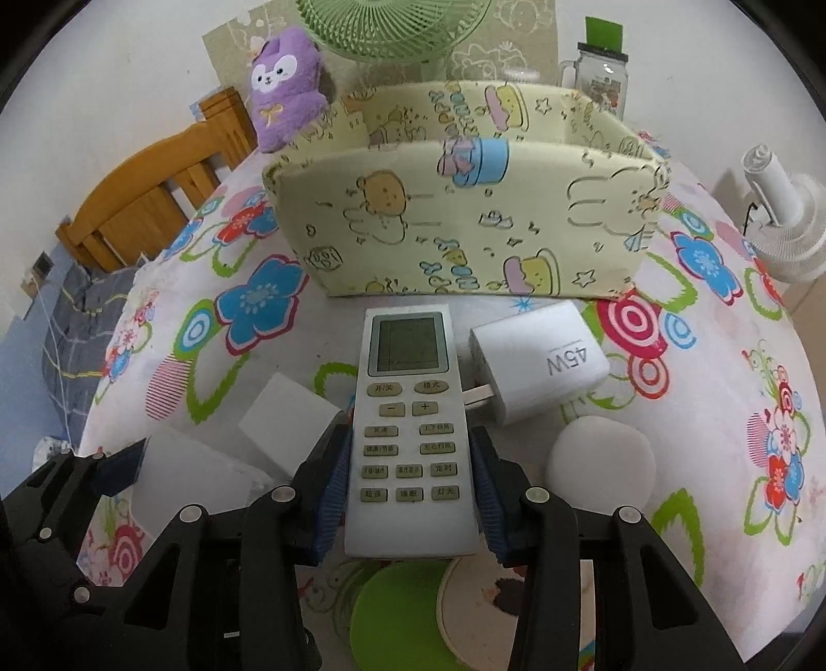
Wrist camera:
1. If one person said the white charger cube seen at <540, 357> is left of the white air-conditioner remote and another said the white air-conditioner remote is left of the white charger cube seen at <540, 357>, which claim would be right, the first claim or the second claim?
The second claim
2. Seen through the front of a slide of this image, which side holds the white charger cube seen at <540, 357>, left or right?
Right
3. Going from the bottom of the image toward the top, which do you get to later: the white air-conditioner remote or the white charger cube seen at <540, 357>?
The white charger cube
